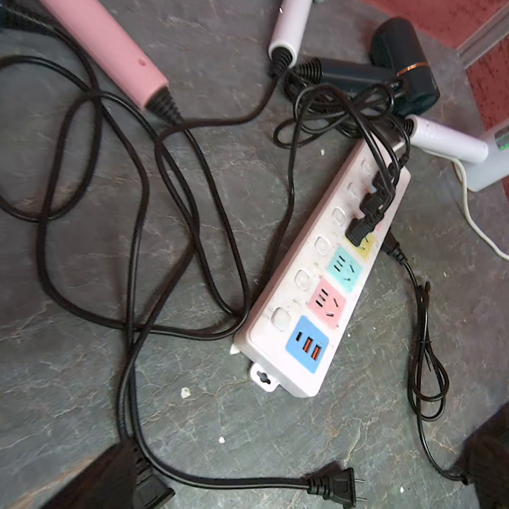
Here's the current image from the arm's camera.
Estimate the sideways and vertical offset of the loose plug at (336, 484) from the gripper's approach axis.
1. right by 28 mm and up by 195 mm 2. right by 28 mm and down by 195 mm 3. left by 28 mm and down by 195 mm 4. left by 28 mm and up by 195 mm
2. right by 28 mm and down by 195 mm
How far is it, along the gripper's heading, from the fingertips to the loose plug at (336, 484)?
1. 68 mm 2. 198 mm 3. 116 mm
3. 116 mm
